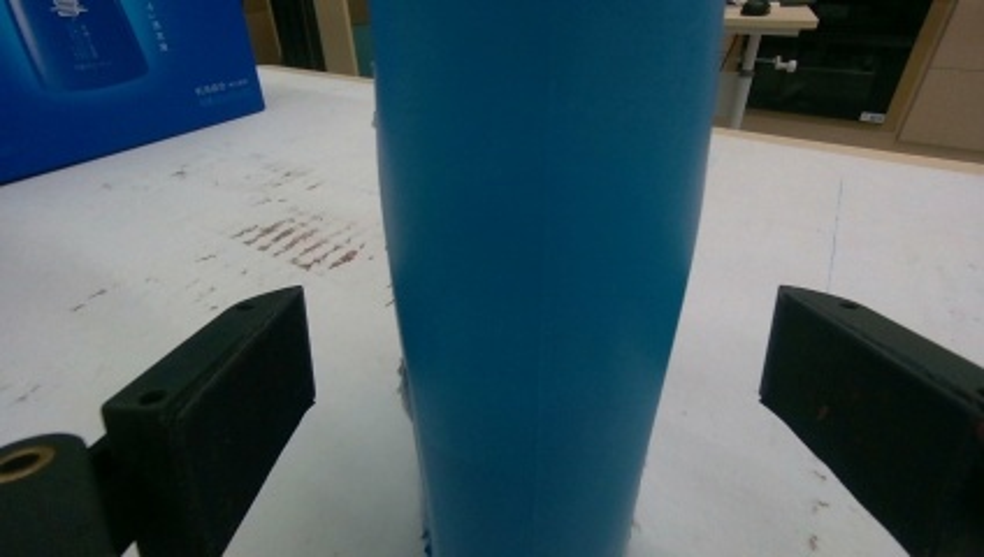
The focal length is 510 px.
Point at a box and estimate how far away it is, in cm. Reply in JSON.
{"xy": [128, 73], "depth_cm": 36.0}
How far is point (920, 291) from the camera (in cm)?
20.2
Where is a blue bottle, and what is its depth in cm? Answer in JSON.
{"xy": [544, 98], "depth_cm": 4.9}
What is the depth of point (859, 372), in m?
0.072
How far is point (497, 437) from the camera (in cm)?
7.0
